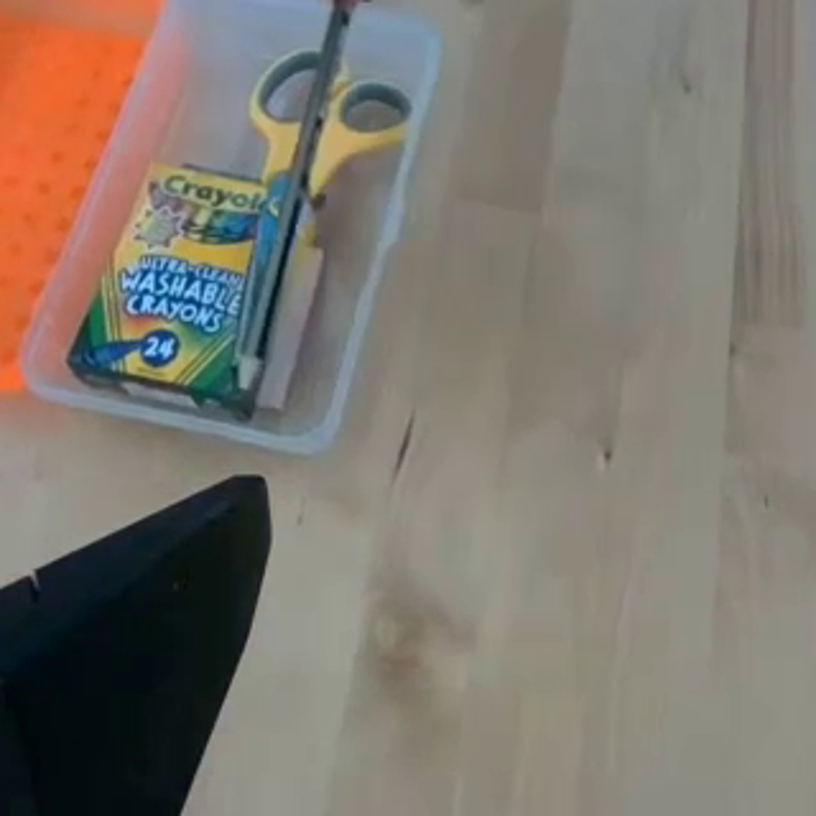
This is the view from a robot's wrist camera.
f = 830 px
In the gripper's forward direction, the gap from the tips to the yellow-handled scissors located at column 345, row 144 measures 297 millimeters.
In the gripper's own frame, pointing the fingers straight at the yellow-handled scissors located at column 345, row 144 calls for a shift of 76 millimeters to the left and 30 millimeters up.
